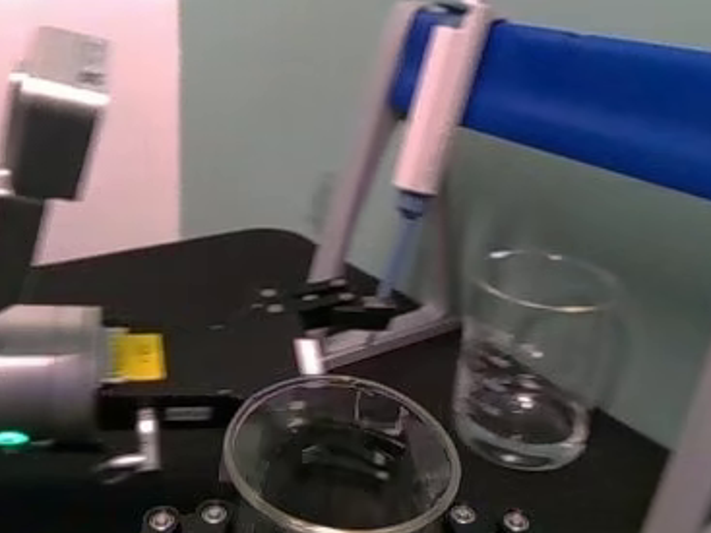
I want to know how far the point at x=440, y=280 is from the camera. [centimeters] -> That's 66.8 centimeters.
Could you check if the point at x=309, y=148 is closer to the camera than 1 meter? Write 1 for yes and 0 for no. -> 1
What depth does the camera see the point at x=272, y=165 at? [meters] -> Depth: 0.882 meters.
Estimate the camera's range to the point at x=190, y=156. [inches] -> That's 41.4 inches.
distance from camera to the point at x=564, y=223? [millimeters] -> The camera is 574 millimeters from the point at x=564, y=223.
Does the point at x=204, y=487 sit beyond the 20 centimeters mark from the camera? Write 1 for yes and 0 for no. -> 1
